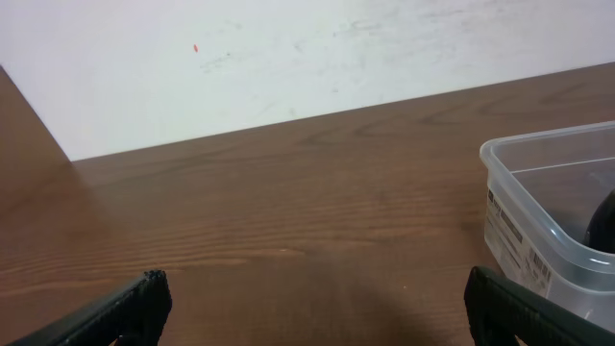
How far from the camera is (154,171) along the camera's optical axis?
562 mm

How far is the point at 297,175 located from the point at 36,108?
56.8 cm

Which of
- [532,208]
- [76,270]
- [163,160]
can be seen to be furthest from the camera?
[163,160]

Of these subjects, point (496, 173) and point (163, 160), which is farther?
point (163, 160)

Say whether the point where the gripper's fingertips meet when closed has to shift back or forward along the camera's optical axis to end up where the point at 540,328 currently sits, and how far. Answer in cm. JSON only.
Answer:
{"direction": "back", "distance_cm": 3.1}

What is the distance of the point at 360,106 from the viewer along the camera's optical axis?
0.607 meters

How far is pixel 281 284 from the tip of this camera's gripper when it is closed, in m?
0.224

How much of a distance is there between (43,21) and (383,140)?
24.02 inches

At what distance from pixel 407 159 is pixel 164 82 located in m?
0.462

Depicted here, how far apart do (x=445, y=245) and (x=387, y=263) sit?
0.060 meters

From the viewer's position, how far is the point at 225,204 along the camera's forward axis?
433 mm

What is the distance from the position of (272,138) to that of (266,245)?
26.9 centimetres

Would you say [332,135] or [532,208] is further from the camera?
[332,135]

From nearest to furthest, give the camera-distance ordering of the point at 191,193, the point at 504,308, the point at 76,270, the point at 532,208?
the point at 504,308 < the point at 532,208 < the point at 76,270 < the point at 191,193

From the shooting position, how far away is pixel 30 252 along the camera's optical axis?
427mm

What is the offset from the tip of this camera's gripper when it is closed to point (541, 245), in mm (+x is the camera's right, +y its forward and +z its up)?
(142, 92, -10)

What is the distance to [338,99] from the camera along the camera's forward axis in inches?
23.61

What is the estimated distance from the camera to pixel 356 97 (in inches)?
23.51

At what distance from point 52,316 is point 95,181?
1.030 feet

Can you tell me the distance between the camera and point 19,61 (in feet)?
1.861

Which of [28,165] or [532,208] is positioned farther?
[28,165]

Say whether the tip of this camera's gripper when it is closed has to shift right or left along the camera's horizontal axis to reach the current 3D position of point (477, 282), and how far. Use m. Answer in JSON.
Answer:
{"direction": "right", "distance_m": 0.049}

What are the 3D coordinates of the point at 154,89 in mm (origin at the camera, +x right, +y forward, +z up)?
(-297, 592, 161)

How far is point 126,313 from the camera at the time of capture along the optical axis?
0.075 m

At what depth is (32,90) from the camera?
597mm

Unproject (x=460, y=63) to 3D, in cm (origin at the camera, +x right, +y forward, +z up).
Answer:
(27.3, 55.9, 19.9)

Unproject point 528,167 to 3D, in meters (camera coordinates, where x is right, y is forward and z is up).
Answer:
(0.194, 0.274, 0.006)
